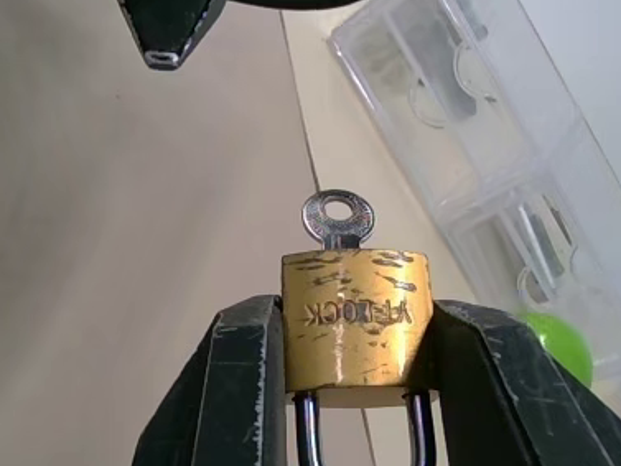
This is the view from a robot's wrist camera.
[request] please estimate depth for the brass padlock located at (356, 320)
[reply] Around 9.6 centimeters
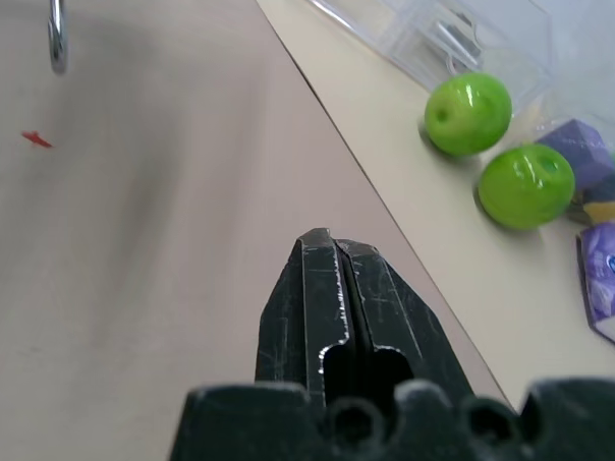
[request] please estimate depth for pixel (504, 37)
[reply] Around 38.8 centimeters
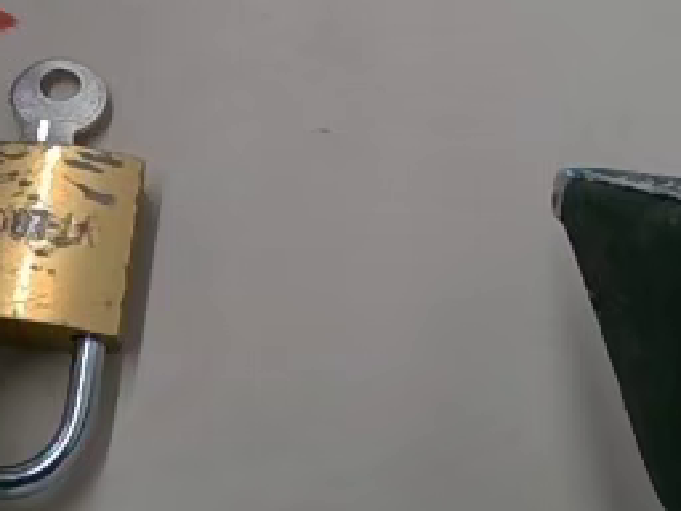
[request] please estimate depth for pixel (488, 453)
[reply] Around 12.2 centimeters
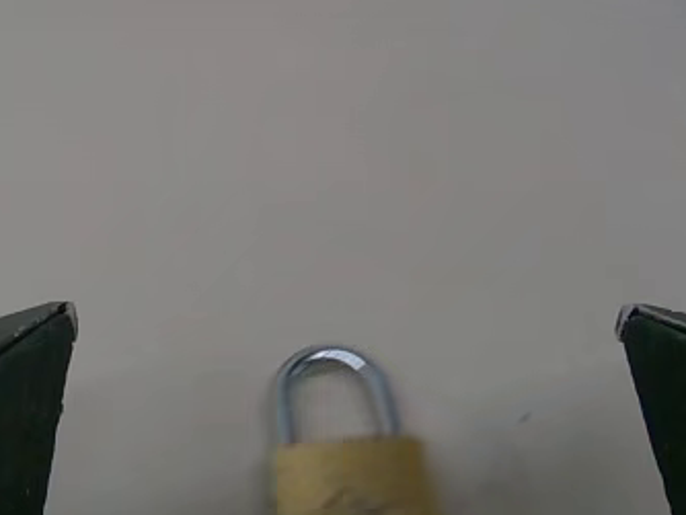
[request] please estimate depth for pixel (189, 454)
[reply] Around 11.9 centimeters
